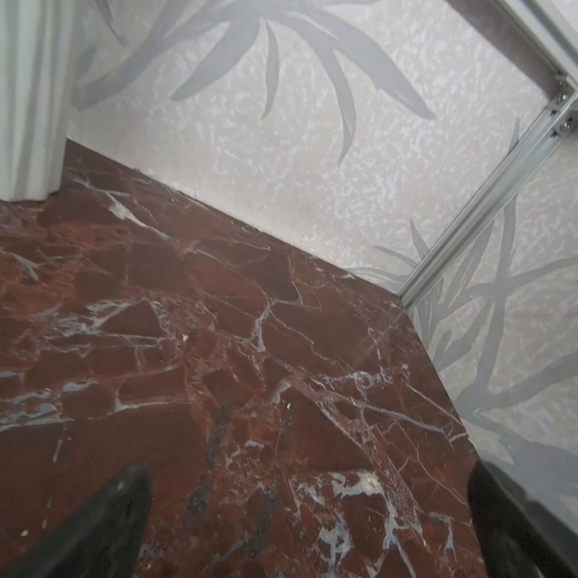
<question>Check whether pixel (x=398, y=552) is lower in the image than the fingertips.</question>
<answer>Yes.</answer>
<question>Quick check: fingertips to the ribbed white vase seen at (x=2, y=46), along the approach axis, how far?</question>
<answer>About 20.2 centimetres along the axis.</answer>
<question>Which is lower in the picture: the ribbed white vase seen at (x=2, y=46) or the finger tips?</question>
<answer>In the picture, the finger tips appear lower than the ribbed white vase seen at (x=2, y=46).</answer>
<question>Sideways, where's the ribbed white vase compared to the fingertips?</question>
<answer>Roughly 19.9 centimetres to the left.</answer>
